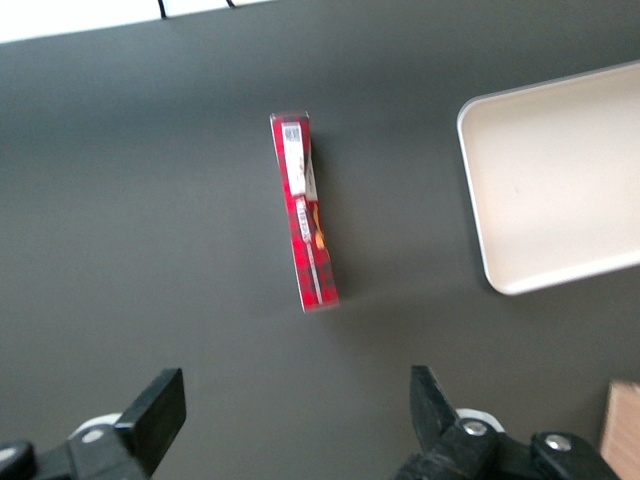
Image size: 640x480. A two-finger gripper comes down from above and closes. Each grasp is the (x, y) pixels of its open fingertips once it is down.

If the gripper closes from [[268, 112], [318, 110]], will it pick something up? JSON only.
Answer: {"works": false, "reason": "slips"}

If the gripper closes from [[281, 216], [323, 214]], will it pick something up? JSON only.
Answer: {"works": true}

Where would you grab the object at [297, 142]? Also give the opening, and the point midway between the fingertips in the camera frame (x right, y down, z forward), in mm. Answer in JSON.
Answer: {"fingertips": [[280, 219], [324, 211]], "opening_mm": 51, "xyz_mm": [-23, -34, 446]}

